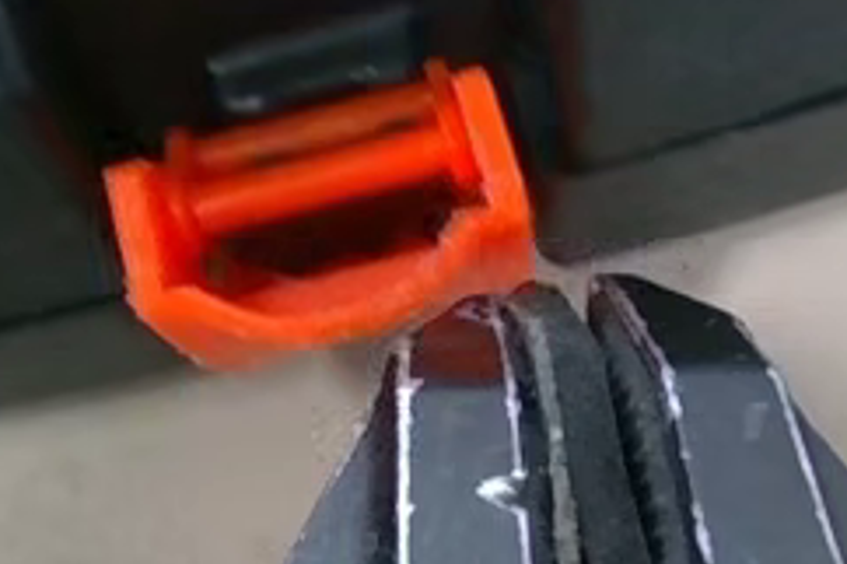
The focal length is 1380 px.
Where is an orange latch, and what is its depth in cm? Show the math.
Pixel: (323, 204)
Edges: (124, 276), (519, 169)
Span in the image = √((519 − 124)² + (276 − 169)²) = 409 px
True span ≈ 2.4 cm
Depth = focal length × true span / span in the image = 1380 × 2.4 / 409 = 8.1 cm
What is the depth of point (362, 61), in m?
0.086
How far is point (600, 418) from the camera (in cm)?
8.0
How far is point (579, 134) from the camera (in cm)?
9.3
